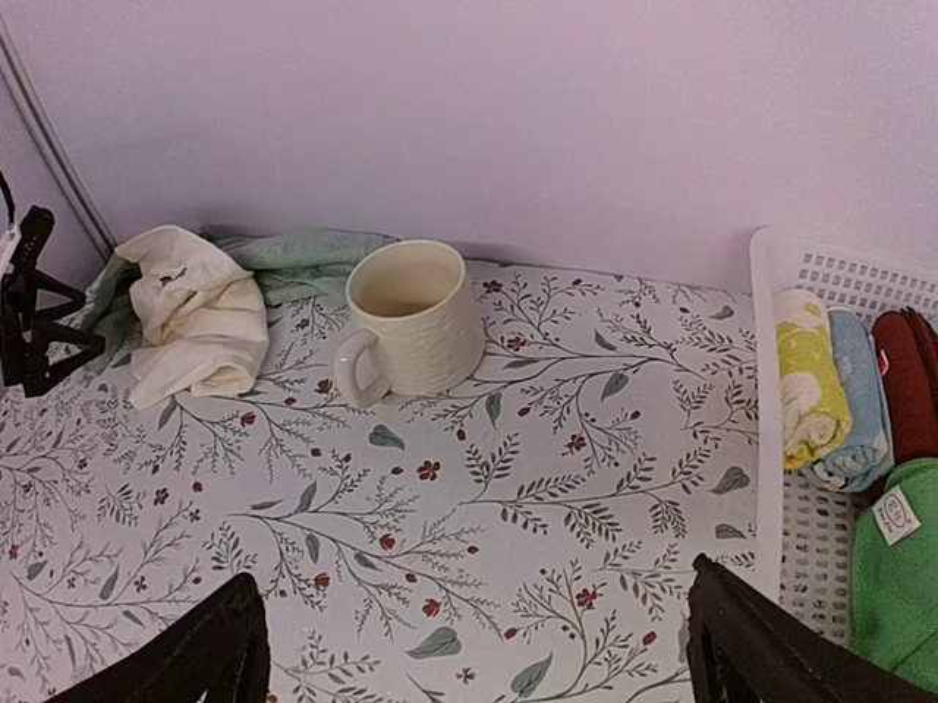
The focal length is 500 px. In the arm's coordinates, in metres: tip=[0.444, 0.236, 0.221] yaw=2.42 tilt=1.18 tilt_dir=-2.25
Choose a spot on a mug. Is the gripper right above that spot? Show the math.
Mug: at (418, 337)
Where the gripper would land: (524, 677)
Error right in the image ≈ -0.054 m
Error up in the image ≈ 0.215 m
Image right, in the arm's axes = (cos(yaw), sin(yaw)) = (cos(2.42), sin(2.42)) = (-0.751, 0.661)
Image up, in the arm's axes = (-sin(yaw), cos(yaw)) = (-0.661, -0.751)
Move = error right × image right + error up × image up = -0.054 × (-0.751, 0.661) + 0.215 × (-0.661, -0.751) = (-0.102, -0.197) m
New position = tip + move = (0.444, 0.236) + (-0.102, -0.197) = (0.342, 0.039) m
Distance to move = √((-0.102)² + (-0.197)²) = 0.222 m
Lined up (within 0.02 m)? 0.222 ≥ 0.02, so no
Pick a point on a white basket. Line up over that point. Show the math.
White basket: at (802, 523)
Where the gripper would land: (524, 677)
Error right in the image ≈ 0.199 m
Error up in the image ≈ 0.070 m
Image right, in the arm's axes = (cos(yaw), sin(yaw)) = (cos(2.42), sin(2.42)) = (-0.751, 0.661)
Image up, in the arm's axes = (-sin(yaw), cos(yaw)) = (-0.661, -0.751)
Move = error right × image right + error up × image up = 0.199 × (-0.751, 0.661) + 0.070 × (-0.661, -0.751) = (-0.196, 0.079) m
New position = tip + move = (0.444, 0.236) + (-0.196, 0.079) = (0.248, 0.315) m
Distance to move = √((-0.196)² + 0.079²) = 0.211 m
Lined up already (within 0.02 m)? 0.211 ≥ 0.02, so no
